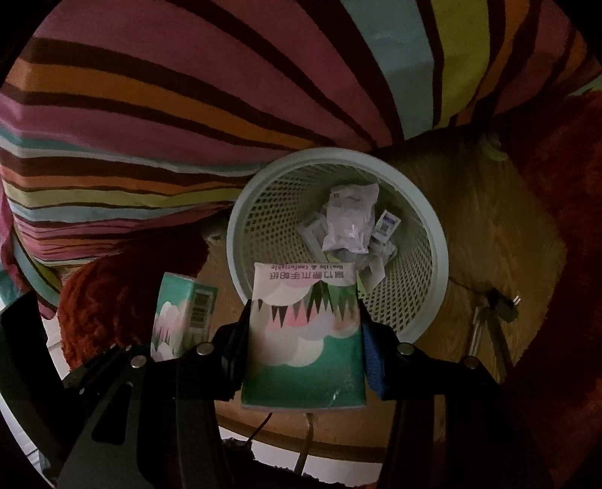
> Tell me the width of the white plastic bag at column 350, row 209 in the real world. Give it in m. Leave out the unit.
0.079
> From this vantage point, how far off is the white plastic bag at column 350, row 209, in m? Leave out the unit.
0.361
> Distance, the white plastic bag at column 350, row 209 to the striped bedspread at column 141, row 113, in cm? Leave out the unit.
32.1
